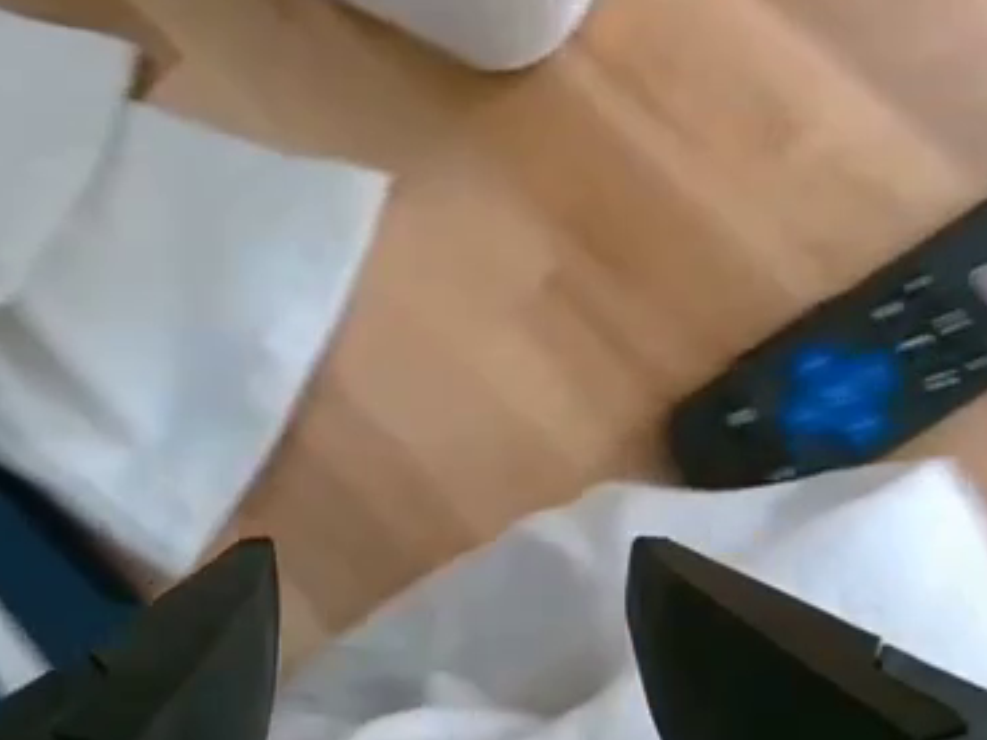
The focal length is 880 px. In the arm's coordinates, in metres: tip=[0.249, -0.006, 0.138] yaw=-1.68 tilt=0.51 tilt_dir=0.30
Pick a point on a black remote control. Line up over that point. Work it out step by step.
Black remote control: pixel (929, 347)
Where the gripper would land: (524, 548)
Gap right in the picture ≈ 0.101 m
Gap up in the picture ≈ 0.051 m
Picture right, in the arm's axes = (cos(yaw), sin(yaw)) = (cos(-1.68), sin(-1.68)) = (-0.109, -0.994)
Picture up, in the arm's axes = (-sin(yaw), cos(yaw)) = (0.994, -0.109)
Move = gap right · picture right + gap up · picture up = 0.101 · (-0.109, -0.994) + 0.051 · (0.994, -0.109) = (0.040, -0.106) m
Target = tip + move = (0.249, -0.006) + (0.040, -0.106) = (0.289, -0.112) m
Distance to move = √(0.040² + (-0.106)²) = 0.113 m
Lined up to begin with (within 0.02 m)? 0.113 ≥ 0.02, so no
